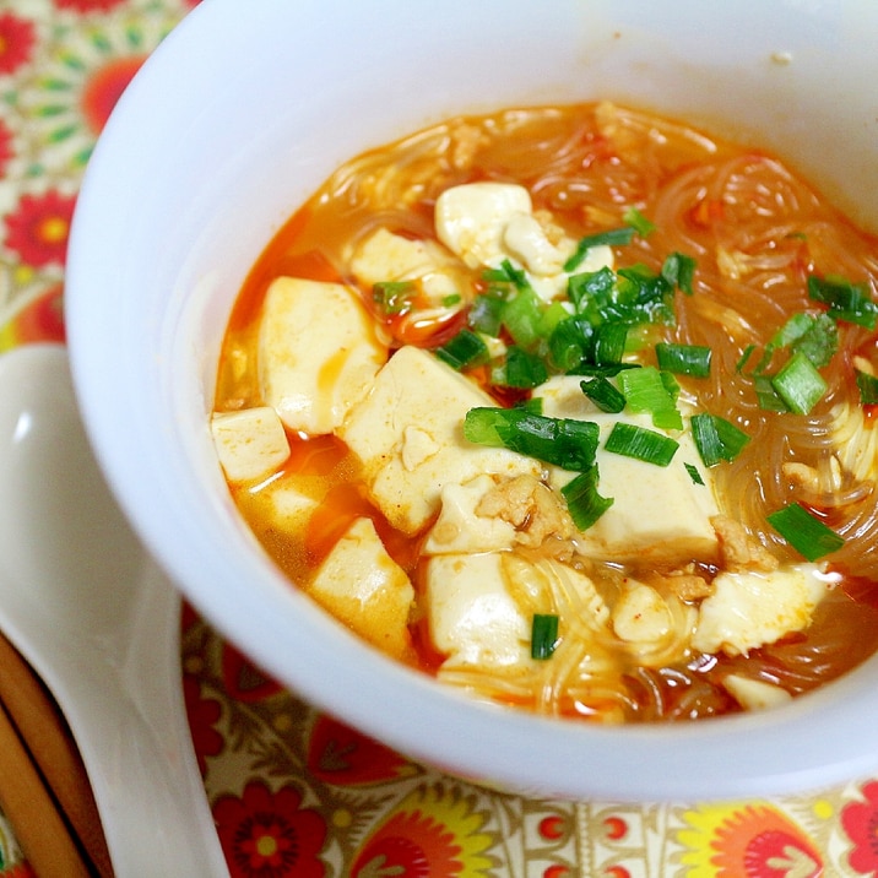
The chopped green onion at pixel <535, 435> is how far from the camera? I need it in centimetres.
20.2 centimetres
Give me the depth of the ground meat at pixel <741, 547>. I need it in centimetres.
19.9 centimetres
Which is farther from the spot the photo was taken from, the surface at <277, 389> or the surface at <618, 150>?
The surface at <618, 150>
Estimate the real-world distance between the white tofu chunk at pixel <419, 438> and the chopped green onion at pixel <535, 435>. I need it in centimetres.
1.8 centimetres
